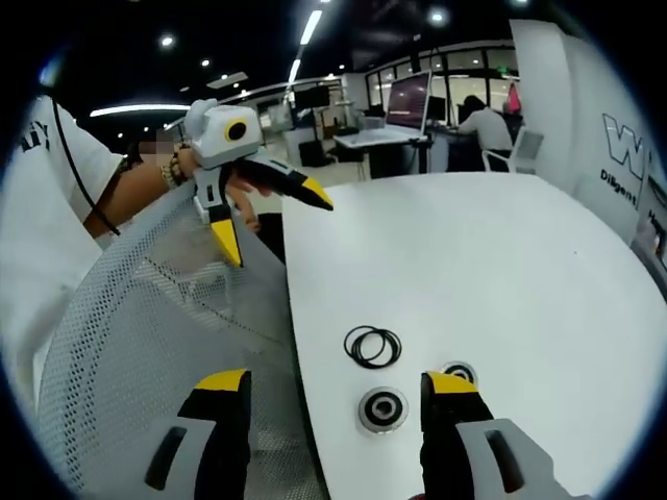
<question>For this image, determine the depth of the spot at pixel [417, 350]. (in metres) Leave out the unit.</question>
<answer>0.210</answer>
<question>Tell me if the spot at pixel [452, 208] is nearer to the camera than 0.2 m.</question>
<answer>no</answer>
